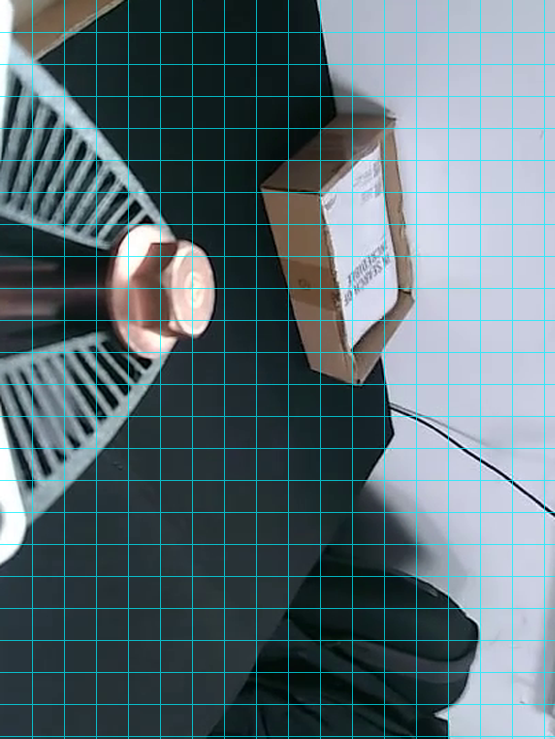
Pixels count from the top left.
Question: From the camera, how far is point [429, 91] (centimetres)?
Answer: About 46.7 cm

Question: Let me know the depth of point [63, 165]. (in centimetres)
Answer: About 9.0 cm

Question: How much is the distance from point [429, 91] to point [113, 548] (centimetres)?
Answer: About 42.0 cm

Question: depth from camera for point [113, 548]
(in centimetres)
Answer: About 47.9 cm

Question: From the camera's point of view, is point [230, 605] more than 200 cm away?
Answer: No

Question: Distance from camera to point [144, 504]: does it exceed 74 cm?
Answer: No

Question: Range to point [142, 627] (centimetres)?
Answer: About 54.5 cm

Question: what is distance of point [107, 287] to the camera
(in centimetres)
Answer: About 10.3 cm

